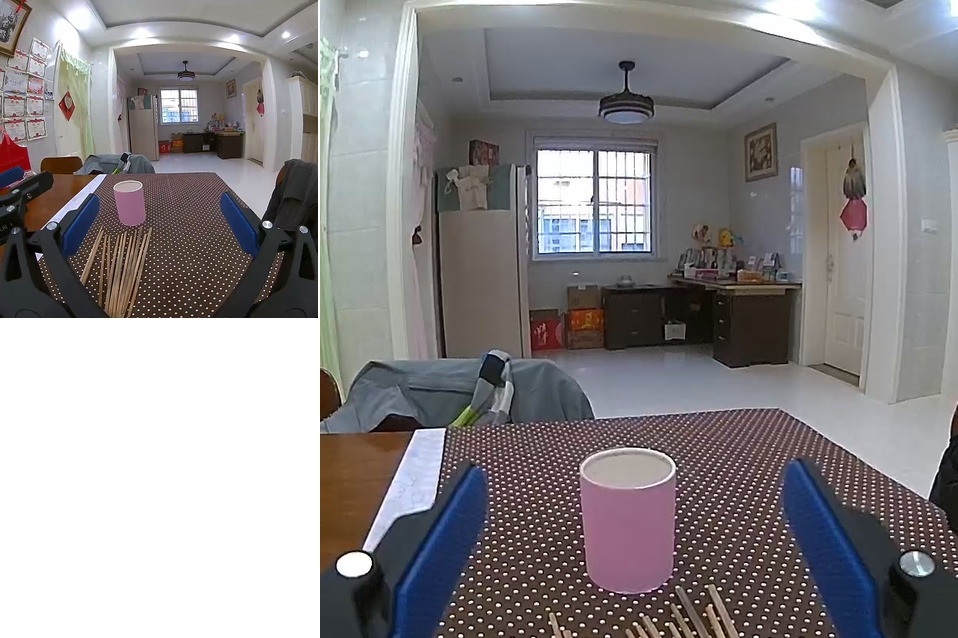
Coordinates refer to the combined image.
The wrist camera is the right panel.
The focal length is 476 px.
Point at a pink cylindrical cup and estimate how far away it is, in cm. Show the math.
Pixel: (629, 518)
Edge pixels: (582, 521), (675, 521)
Apparent span = 675 - 582 = 93 px
Physical span ~ 7.4 cm
Distance = focal length * physical span / apparent span = 476 * 7.4 / 93 = 37.9 cm
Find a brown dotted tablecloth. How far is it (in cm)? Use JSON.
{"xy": [730, 453], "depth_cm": 64.0}
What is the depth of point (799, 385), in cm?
338.0
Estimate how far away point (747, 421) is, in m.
0.767
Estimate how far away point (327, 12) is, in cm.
147.5
